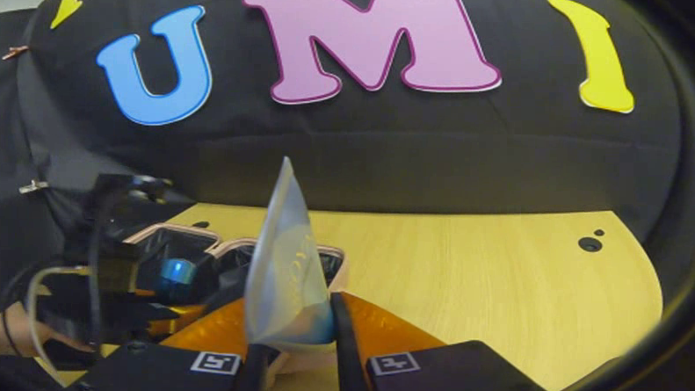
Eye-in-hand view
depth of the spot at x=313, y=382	25.4 cm
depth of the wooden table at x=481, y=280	37.4 cm
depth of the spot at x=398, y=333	9.6 cm
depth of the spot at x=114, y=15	31.3 cm
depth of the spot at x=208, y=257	39.4 cm
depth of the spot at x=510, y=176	45.8 cm
